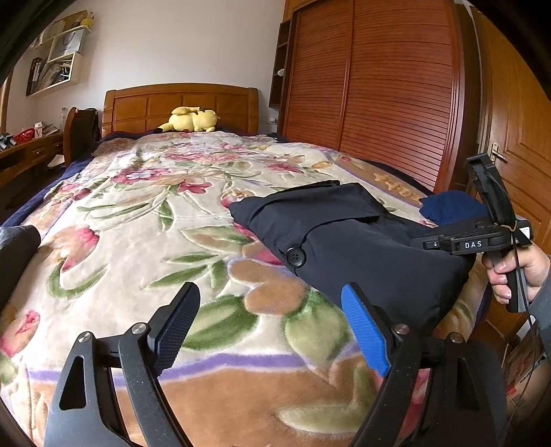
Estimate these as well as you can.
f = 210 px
depth difference (the spot at (113, 115) farther than the spot at (446, 250)): 1012 mm
proximity winner the spot at (270, 307) vs the spot at (170, 389): The spot at (170, 389)
the spot at (157, 273) z-depth: 234 mm
the spot at (194, 392) depth estimate: 118 mm
range to the spot at (215, 315): 192 mm
